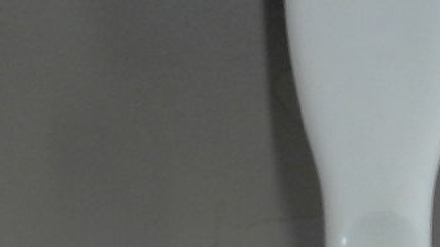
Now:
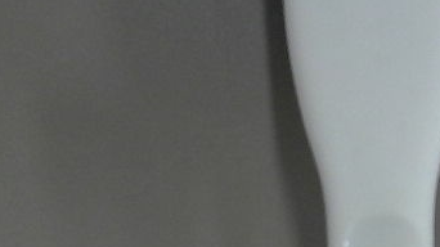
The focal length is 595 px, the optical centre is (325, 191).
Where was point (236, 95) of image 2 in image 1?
[171, 55]
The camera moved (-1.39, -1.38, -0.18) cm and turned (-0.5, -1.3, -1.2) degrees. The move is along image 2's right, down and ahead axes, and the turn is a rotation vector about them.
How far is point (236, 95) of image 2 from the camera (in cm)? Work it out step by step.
Same point in image 1: (171, 55)
Lens distortion: small
Without the rotation = (171, 55) rotated by (0.5, 1.3, 1.2) degrees = (188, 47)
Disparity in x = 188 - 236 = -48 px
Pixels from centre = 188 - 325 = -137 px
Depth = (focal length × move right - pixels from centre × move ahead) / disparity = (595 × (-1.39) - (-137) × (-0.18)) / (-48) = (-827.05 - 24.66) / (-48) = -851.71 / (-48) = 17.7 cm
